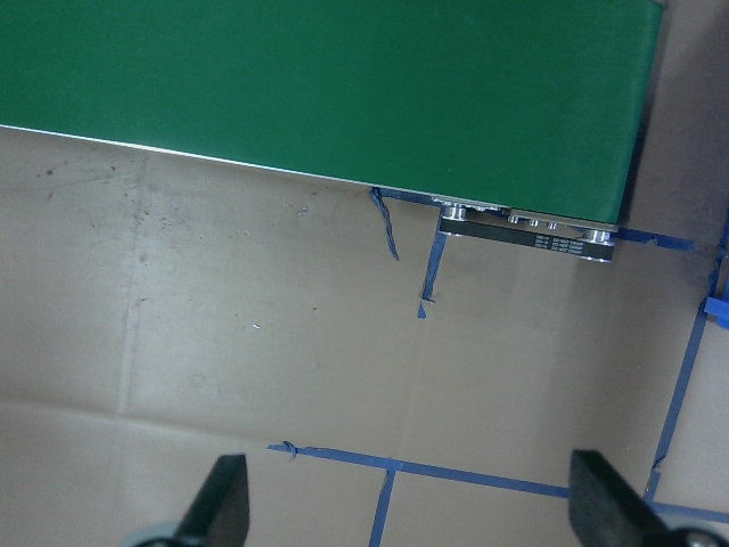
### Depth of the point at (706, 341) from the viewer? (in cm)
46.3 cm

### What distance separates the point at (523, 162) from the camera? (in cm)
37.1 cm

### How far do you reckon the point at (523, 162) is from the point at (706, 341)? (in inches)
9.9 in

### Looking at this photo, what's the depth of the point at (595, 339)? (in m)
0.463 m

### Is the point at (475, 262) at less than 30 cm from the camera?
nope

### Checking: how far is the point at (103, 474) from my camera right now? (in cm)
48.1 cm

